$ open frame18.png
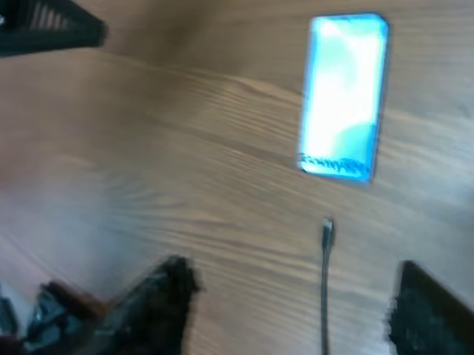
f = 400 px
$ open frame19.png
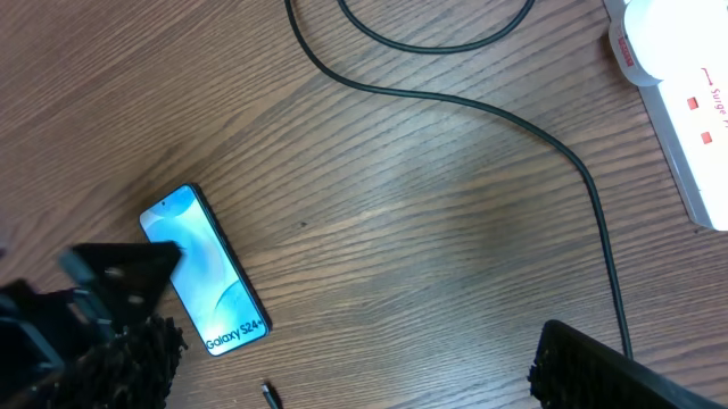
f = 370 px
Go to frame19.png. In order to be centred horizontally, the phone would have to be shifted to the right.
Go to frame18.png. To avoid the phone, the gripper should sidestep left.
